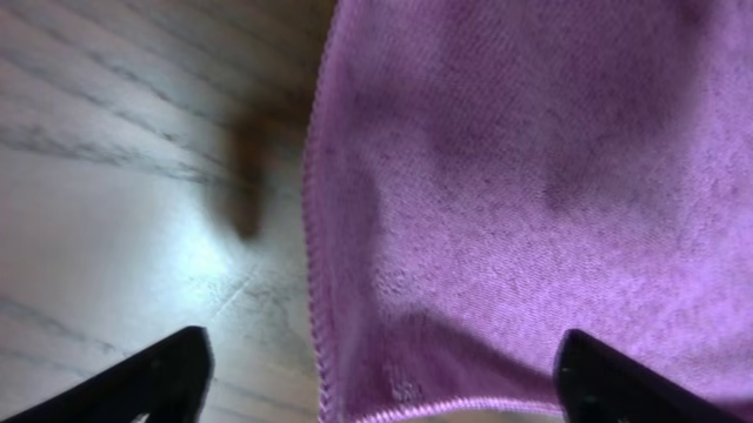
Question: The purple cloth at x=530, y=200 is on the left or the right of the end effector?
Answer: Right for the purple cloth.

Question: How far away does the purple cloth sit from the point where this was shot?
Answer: Around 12.8 cm.

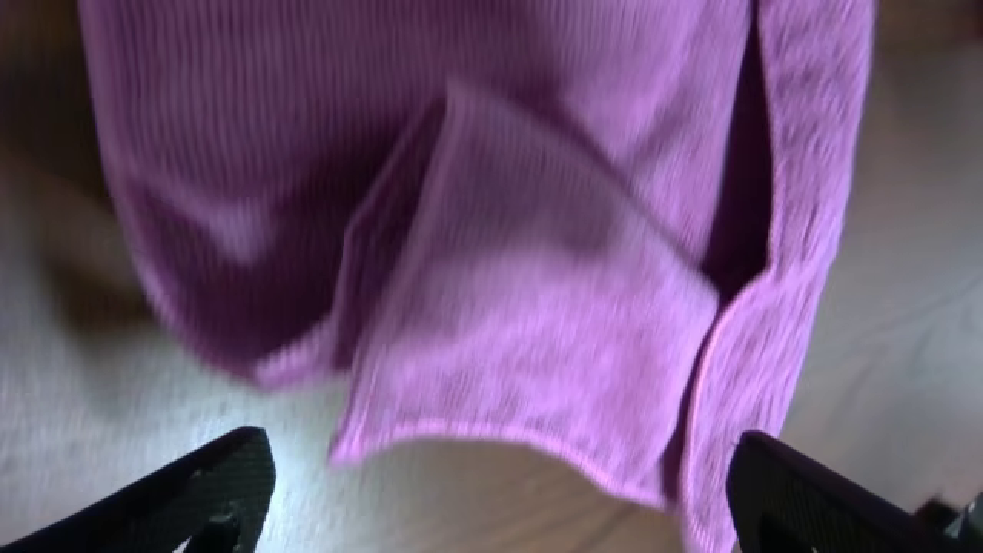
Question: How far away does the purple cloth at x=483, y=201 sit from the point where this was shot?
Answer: Around 11.5 cm.

